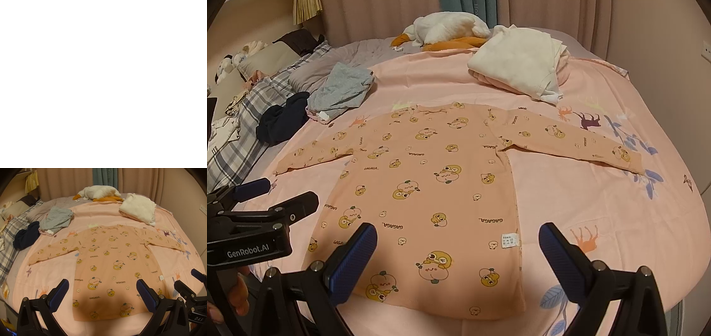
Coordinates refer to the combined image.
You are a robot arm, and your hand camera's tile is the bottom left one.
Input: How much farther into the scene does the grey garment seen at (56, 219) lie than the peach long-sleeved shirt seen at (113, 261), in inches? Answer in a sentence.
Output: The gap is 6.2 inches.
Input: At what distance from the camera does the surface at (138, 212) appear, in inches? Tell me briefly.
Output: Roughly 18.0 inches.
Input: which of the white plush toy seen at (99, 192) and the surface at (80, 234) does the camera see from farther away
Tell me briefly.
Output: the white plush toy seen at (99, 192)
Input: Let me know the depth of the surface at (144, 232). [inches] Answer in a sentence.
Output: The depth is 16.3 inches.
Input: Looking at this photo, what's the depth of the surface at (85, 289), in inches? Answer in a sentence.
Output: The depth is 9.5 inches.
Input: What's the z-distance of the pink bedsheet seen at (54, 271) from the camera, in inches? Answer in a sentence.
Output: The camera is 11.2 inches from the pink bedsheet seen at (54, 271).
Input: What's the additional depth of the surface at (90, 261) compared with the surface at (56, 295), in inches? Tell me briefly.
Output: 9.5 inches.
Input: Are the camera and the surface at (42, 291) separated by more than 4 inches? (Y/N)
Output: Y
